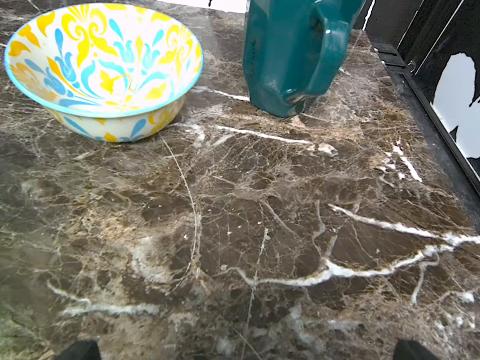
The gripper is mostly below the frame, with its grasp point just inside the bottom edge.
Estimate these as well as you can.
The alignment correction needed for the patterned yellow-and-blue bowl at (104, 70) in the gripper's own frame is 11.4 cm to the left and 5.2 cm up.
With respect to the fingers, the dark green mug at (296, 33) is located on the right.
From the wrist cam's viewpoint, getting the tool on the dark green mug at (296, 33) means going up.
